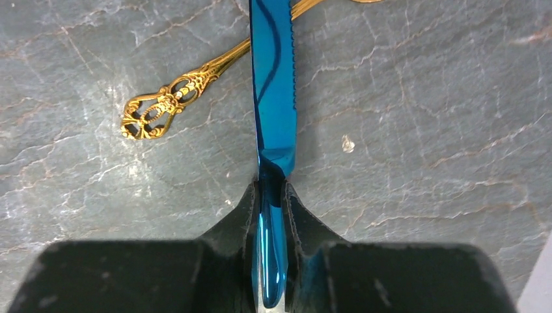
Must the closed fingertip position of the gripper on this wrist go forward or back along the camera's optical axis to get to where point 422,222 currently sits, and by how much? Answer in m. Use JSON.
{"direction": "forward", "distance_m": 0.026}

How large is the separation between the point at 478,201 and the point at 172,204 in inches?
7.21

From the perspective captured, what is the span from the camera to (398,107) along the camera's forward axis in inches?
5.61

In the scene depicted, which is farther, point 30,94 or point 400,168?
point 400,168

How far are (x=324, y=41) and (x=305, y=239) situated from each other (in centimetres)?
9.0

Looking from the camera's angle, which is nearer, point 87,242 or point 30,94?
point 87,242

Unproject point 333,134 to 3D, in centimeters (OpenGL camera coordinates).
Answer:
(3.0, 1.2, -14.5)

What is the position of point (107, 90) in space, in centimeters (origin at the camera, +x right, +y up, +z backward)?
(-7.5, 3.0, -12.5)

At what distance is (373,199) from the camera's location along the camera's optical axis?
16.4cm

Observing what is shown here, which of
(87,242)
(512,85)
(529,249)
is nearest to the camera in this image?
(87,242)

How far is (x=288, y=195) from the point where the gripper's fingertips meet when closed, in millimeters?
27

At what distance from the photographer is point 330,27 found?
0.406 ft

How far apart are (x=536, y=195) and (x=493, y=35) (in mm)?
111

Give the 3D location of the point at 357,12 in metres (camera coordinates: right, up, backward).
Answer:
(0.036, 0.064, -0.122)

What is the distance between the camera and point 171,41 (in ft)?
0.393

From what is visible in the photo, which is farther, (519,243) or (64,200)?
(519,243)

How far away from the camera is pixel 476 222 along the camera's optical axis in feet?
0.592

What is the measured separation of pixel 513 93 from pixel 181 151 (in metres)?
0.174

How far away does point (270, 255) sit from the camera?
5.15 inches

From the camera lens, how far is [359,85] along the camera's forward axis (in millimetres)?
136

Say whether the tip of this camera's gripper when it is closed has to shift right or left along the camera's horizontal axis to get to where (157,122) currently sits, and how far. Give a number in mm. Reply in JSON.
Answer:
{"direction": "left", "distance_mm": 54}

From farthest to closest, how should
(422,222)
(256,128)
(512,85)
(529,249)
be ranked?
(529,249) → (422,222) → (512,85) → (256,128)

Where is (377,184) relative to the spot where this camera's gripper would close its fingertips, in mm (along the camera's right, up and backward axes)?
(60, 2, -11)

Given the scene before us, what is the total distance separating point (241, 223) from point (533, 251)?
0.737 feet

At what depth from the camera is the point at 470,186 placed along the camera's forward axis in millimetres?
168

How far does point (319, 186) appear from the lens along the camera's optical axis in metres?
0.157

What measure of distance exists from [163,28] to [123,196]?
87 millimetres
